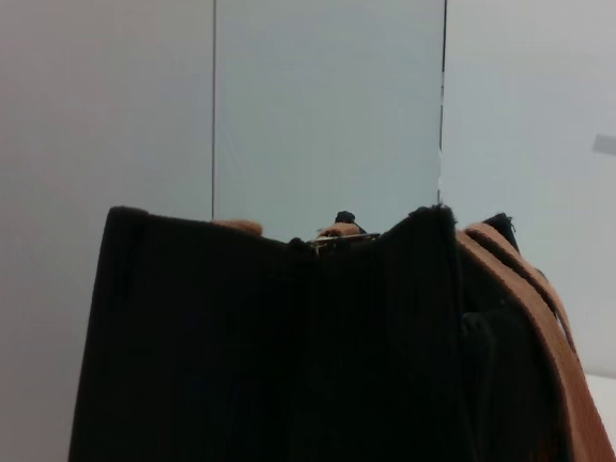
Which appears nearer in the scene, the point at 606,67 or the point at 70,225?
the point at 70,225

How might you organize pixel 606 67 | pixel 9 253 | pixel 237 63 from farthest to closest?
pixel 606 67 → pixel 237 63 → pixel 9 253

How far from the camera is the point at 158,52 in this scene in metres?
0.51

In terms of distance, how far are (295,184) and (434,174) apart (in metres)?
0.28

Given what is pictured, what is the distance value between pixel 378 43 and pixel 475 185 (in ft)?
0.75

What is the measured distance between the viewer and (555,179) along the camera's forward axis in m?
0.80

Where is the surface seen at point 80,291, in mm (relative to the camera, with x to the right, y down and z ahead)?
(-161, 43, 460)

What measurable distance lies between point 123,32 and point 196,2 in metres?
0.08

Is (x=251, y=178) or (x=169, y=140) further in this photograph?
(x=251, y=178)

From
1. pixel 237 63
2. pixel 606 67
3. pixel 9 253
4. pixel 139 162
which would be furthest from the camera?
pixel 606 67

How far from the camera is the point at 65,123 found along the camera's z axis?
44.4 cm

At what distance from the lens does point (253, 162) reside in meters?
0.60

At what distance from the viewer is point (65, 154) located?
1.460ft

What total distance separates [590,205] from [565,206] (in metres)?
0.03

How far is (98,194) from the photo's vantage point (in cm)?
46.7

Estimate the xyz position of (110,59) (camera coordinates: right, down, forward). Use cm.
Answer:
(-14.3, -12.4, 47.0)

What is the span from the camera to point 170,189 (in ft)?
1.70

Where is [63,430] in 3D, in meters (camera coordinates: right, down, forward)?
(-0.172, 0.141, 0.458)

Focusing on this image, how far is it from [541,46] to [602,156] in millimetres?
154

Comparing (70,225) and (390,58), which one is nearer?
(70,225)

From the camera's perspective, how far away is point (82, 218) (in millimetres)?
458

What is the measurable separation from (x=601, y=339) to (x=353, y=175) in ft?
1.14

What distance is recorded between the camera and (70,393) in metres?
0.46
